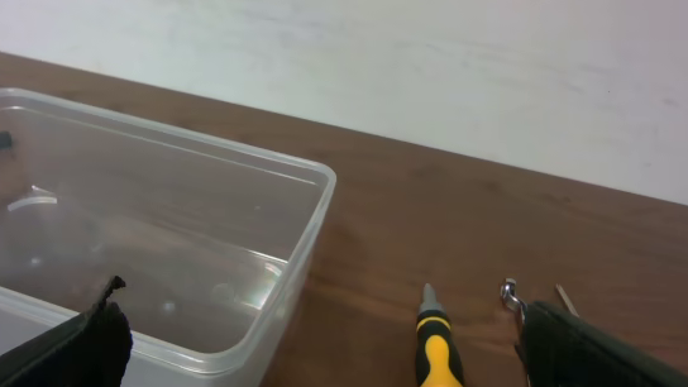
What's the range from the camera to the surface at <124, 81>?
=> approx. 25.8 in
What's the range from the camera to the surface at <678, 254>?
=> approx. 18.7 in
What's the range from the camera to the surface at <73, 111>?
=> approx. 12.9 in
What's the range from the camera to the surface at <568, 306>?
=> approx. 14.5 in
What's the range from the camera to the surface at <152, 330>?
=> approx. 10.9 in
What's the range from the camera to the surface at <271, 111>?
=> approx. 25.2 in
